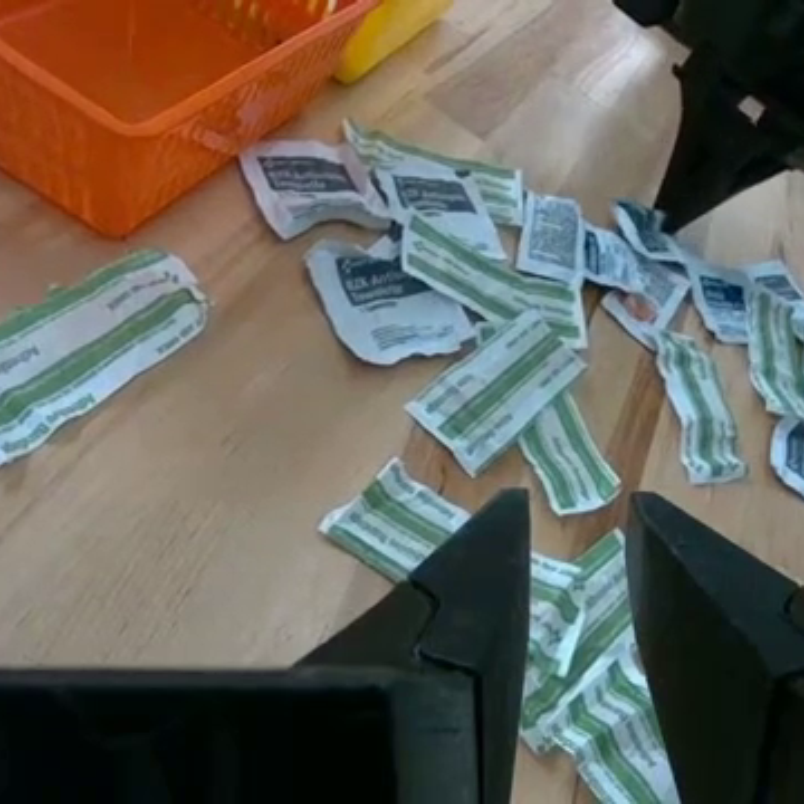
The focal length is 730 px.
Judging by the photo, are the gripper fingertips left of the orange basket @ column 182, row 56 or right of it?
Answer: Right.
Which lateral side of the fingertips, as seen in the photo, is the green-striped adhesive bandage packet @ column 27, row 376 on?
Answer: Left.
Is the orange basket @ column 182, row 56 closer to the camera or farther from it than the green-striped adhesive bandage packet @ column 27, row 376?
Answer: Farther.
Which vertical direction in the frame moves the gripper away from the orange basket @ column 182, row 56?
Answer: Down.
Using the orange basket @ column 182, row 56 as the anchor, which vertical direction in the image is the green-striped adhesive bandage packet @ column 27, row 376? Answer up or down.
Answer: Down.
